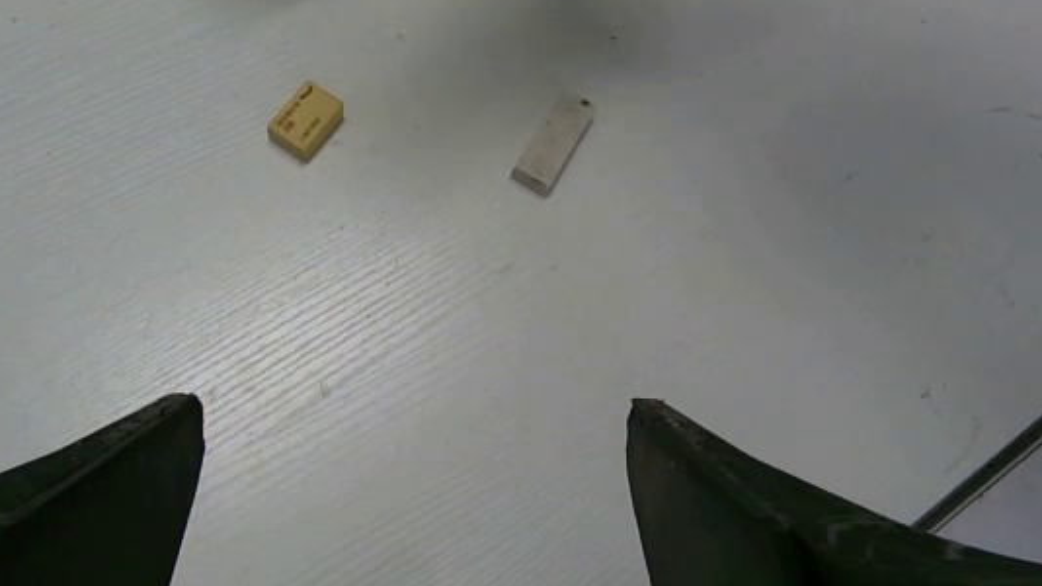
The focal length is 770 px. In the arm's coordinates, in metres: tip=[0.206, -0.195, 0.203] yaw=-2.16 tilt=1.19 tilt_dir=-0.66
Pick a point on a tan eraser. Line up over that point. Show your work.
Tan eraser: at (311, 114)
Spot straight below the gripper: (351, 497)
Gap right in the image ≈ -0.028 m
Gap up in the image ≈ 0.175 m
Image right, in the arm's axes = (cos(yaw), sin(yaw)) = (cos(-2.16), sin(-2.16)) = (-0.556, -0.831)
Image up, in the arm's axes = (-sin(yaw), cos(yaw)) = (0.831, -0.556)
Move = gap right * image right + gap up * image up = -0.028 * (-0.556, -0.831) + 0.175 * (0.831, -0.556) = (0.161, -0.074) m
Goal = tip + move = (0.206, -0.195) + (0.161, -0.074) = (0.367, -0.269) m
Distance to move = sqrt(0.161^2 + (-0.074)^2) = 0.177 m
Lined up already (within 0.02 m)? 0.177 >= 0.02, so no
